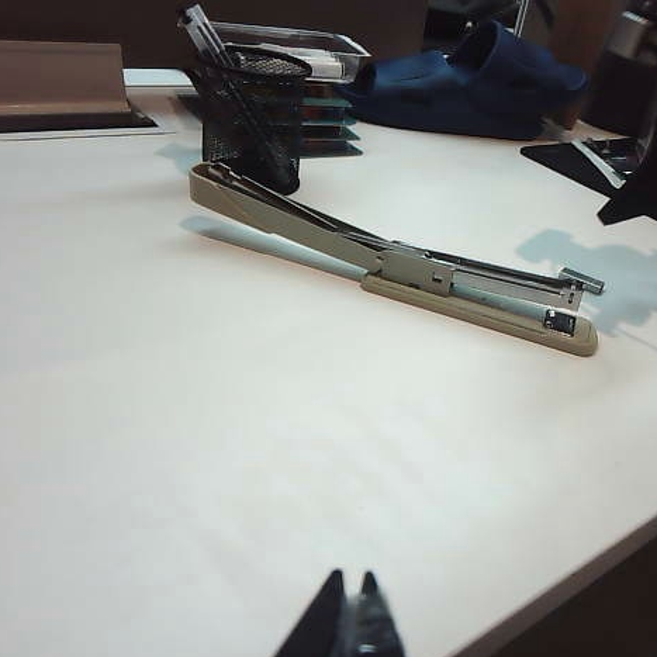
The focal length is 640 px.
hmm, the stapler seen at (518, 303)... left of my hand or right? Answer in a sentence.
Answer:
Relative to the gripper, the stapler seen at (518, 303) is on the right.
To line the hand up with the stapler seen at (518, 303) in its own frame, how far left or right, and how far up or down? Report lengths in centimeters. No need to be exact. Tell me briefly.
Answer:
Move the gripper 8cm to the right and 11cm down.
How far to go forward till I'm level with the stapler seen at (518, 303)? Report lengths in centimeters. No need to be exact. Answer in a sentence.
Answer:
The remaining forward travel before the fingers are even with the stapler seen at (518, 303) is 32cm.
